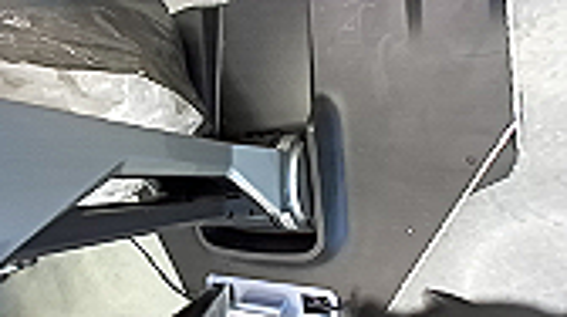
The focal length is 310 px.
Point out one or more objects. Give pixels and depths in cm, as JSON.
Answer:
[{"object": "dark bag", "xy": [102, 42], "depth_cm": 31.1}]

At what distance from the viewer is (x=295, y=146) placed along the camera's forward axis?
0.367 m

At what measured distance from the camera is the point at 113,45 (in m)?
0.318

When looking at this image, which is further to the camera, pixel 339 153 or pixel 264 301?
pixel 264 301

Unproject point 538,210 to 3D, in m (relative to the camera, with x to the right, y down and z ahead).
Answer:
(0.485, 0.100, 0.578)

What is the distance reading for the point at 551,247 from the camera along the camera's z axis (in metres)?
0.577

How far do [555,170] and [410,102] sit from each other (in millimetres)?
404

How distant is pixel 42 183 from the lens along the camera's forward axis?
136 mm

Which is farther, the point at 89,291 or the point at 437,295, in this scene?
the point at 89,291

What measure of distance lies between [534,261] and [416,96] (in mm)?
484

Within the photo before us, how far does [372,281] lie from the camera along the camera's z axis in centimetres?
38.5

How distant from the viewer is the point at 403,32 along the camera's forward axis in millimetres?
373

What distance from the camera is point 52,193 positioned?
0.141 meters

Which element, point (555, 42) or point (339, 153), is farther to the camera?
point (555, 42)

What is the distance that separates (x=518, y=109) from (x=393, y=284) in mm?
244

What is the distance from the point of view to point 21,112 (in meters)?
0.133

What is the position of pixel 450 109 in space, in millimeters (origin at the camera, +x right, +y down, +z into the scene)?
(195, -57, 354)

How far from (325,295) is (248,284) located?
0.131m
